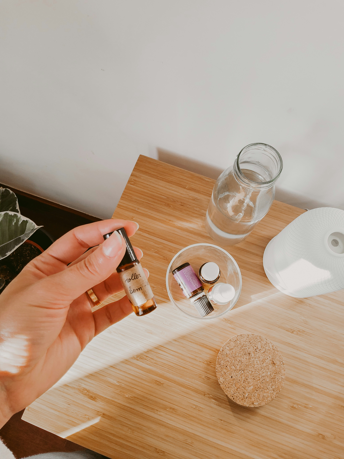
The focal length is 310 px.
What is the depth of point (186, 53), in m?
0.296
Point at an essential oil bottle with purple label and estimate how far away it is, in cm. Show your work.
Pixel: (192, 288)
Endpoints: (179, 266), (208, 314)
Size in the image = sqrt((208 - 179)^2 + (314 - 266)^2) = 56 px
Actual size: about 6.7 cm
Distance from the camera = focal length * actual size / size in the image = 310 * 6.7 / 56 = 37.1 cm
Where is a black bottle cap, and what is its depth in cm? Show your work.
Pixel: (129, 248)
Endpoints: (116, 229), (131, 262)
Size in the image = sqrt((131 - 116)^2 + (262 - 229)^2) = 36 px
Actual size: about 3.6 cm
Distance from the camera = focal length * actual size / size in the image = 310 * 3.6 / 36 = 31.0 cm
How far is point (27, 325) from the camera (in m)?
0.306
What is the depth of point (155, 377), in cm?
35.9
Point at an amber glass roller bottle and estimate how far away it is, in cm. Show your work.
Pixel: (134, 279)
Endpoints: (118, 230), (146, 313)
Size in the image = sqrt((146 - 118)^2 + (313 - 230)^2) = 88 px
Actual size: about 8.8 cm
Distance from the camera = focal length * actual size / size in the image = 310 * 8.8 / 88 = 31.0 cm
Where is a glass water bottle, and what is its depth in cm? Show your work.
Pixel: (243, 193)
Endpoints: (217, 241), (269, 146)
Size in the image = sqrt((269 - 217)^2 + (241 - 146)^2) = 108 px
Actual size: about 12.9 cm
Distance from the camera = focal length * actual size / size in the image = 310 * 12.9 / 108 = 37.0 cm
